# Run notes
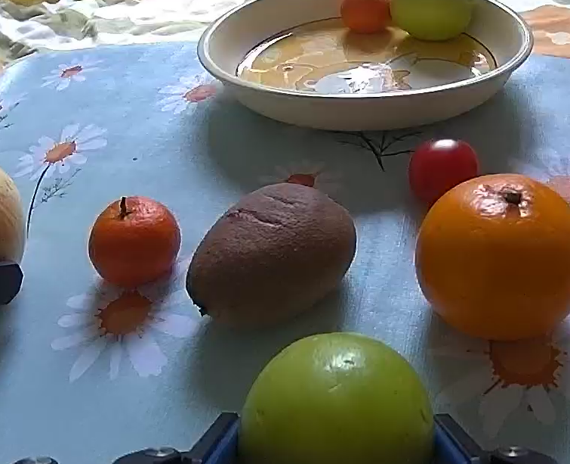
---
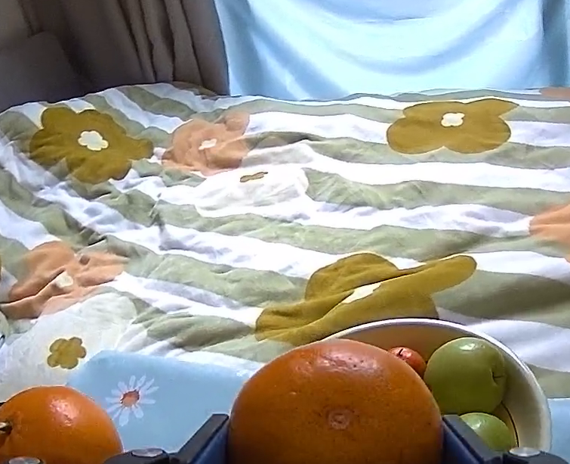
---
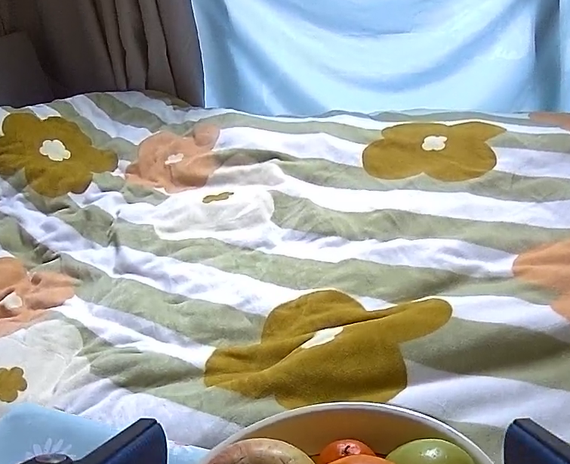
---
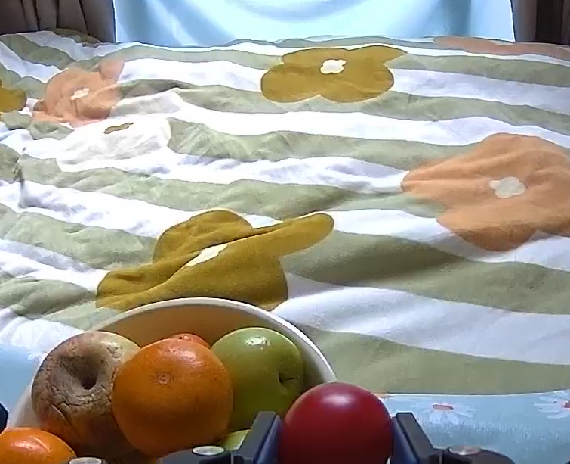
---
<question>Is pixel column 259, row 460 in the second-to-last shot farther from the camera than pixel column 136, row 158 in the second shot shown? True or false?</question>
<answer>False.</answer>
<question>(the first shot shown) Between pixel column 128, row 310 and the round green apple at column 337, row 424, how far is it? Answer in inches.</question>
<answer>5.3in.</answer>
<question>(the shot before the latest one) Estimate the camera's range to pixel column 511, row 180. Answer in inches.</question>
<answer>35.9in.</answer>
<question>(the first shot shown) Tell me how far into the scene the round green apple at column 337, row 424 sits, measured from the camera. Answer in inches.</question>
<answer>4.3in.</answer>
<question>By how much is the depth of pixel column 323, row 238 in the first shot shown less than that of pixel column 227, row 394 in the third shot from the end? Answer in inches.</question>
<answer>9.7in.</answer>
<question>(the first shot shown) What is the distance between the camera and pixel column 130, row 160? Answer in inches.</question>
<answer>12.0in.</answer>
